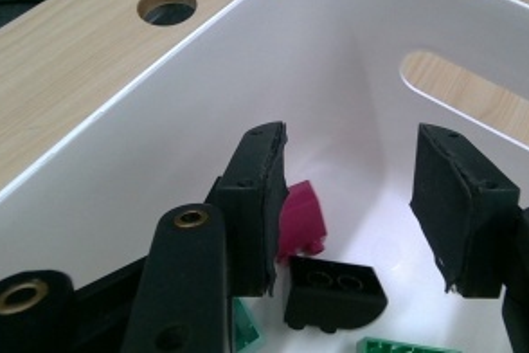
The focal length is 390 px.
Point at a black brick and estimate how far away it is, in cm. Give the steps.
Position in the image: (335, 292)
Edge pixels: (290, 292), (385, 302)
Apparent size = √((385 - 290)² + (302 - 292)²) = 96 px
Physical size ≈ 4.7 cm
Distance from the camera = focal length · physical size / apparent size = 390 · 4.7 / 96 = 19.1 cm
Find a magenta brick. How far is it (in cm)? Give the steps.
Position in the image: (301, 222)
Edge pixels: (302, 182), (302, 251)
Apparent size = 251 - 182 = 69 px
Physical size ≈ 3.8 cm
Distance from the camera = focal length · physical size / apparent size = 390 · 3.8 / 69 = 21.5 cm
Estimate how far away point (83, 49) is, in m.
0.30
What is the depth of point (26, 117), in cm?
26.4
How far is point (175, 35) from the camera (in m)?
0.32
